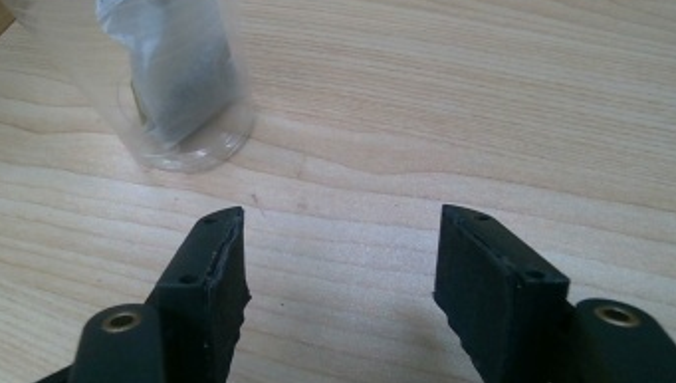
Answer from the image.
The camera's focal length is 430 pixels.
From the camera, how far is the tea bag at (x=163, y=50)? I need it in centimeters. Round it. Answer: 12 cm.
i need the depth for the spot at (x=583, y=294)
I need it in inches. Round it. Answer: 5 in.
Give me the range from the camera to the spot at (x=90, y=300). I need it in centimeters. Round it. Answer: 12 cm.
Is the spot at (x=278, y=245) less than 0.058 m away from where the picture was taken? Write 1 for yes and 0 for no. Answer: 0
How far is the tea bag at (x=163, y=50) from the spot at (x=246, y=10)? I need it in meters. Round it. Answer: 0.09 m.
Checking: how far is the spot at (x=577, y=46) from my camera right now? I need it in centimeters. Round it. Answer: 18 cm.
